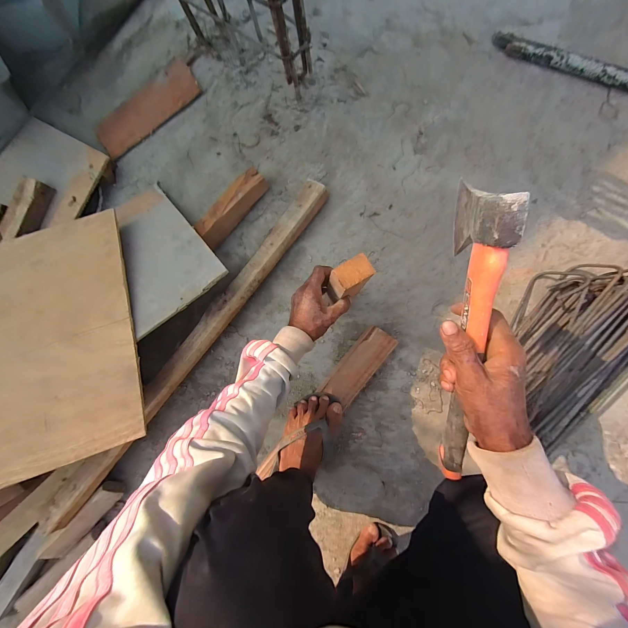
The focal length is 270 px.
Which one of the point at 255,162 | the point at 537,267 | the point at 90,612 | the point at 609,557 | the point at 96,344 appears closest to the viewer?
the point at 90,612

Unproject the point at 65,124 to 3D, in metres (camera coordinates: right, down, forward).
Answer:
(-0.714, -0.544, 0.767)

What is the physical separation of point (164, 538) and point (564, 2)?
1.262m

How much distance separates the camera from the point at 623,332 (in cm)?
50.8

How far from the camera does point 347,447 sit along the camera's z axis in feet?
2.059

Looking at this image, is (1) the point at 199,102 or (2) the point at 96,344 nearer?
(2) the point at 96,344

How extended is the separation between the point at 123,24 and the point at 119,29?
0.058ft

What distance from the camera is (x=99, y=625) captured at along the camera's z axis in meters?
0.153

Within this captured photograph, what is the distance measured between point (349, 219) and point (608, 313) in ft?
1.781

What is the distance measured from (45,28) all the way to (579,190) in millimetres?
1460

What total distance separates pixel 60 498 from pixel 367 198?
0.983 meters

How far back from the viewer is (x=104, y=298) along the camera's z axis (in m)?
0.547

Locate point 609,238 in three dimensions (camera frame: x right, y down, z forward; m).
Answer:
(0.657, -0.168, 0.595)

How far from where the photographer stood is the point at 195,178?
0.711 meters

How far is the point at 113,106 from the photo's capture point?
0.752 metres

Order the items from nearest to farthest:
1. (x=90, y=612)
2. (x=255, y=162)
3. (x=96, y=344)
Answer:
1. (x=90, y=612)
2. (x=96, y=344)
3. (x=255, y=162)

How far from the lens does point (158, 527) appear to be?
197 mm

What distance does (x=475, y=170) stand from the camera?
641 millimetres

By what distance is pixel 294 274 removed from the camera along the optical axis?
26.13 inches

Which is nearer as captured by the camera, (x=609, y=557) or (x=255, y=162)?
(x=609, y=557)

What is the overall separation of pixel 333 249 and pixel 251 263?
20.2 cm

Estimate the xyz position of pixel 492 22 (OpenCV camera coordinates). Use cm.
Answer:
(44.2, -72.2, 66.1)

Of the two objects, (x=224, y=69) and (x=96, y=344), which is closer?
(x=96, y=344)
